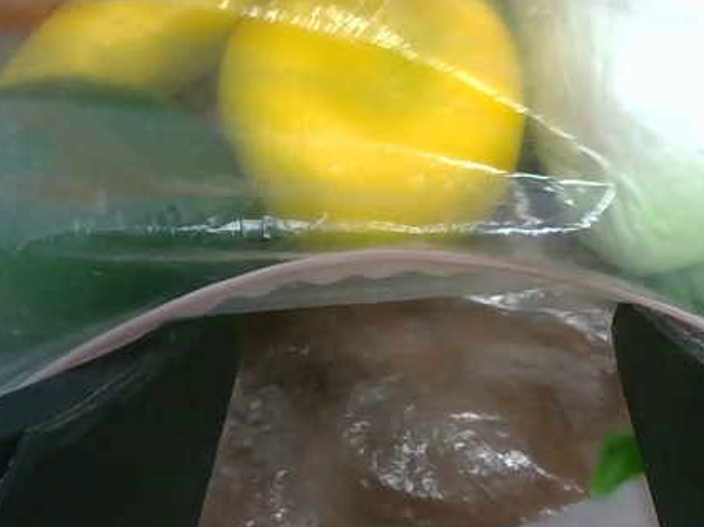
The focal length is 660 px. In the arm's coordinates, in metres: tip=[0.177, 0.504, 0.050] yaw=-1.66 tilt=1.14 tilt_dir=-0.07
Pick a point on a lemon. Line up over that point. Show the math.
Lemon: pixel (374, 119)
Where the gripper would land: (429, 328)
Offset right in the picture ≈ -0.011 m
Offset up in the picture ≈ 0.043 m
Picture right, in the arm's axes = (cos(yaw), sin(yaw)) = (cos(-1.66), sin(-1.66)) = (-0.089, -0.996)
Picture up, in the arm's axes = (-sin(yaw), cos(yaw)) = (0.996, -0.089)
Move = offset right × picture right + offset up × picture up = -0.011 × (-0.089, -0.996) + 0.043 × (0.996, -0.089) = (0.044, 0.007) m
New position = tip + move = (0.177, 0.504) + (0.044, 0.007) = (0.221, 0.511) m
Distance to move = √(0.044² + 0.007²) = 0.045 m
Lined up before the move (within 0.02 m)? 0.045 ≥ 0.02, so no
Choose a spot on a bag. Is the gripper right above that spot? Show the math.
Bag: pixel (222, 69)
Where the gripper would land: (429, 328)
Offset right in the picture ≈ -0.047 m
Offset up in the picture ≈ 0.057 m
Picture right, in the arm's axes = (cos(yaw), sin(yaw)) = (cos(-1.66), sin(-1.66)) = (-0.089, -0.996)
Picture up, in the arm's axes = (-sin(yaw), cos(yaw)) = (0.996, -0.089)
Move = offset right × picture right + offset up × picture up = -0.047 × (-0.089, -0.996) + 0.057 × (0.996, -0.089) = (0.061, 0.042) m
New position = tip + move = (0.177, 0.504) + (0.061, 0.042) = (0.238, 0.546) m
Distance to move = √(0.061² + 0.042²) = 0.074 m
Lined up (within 0.02 m)? 0.074 ≥ 0.02, so no
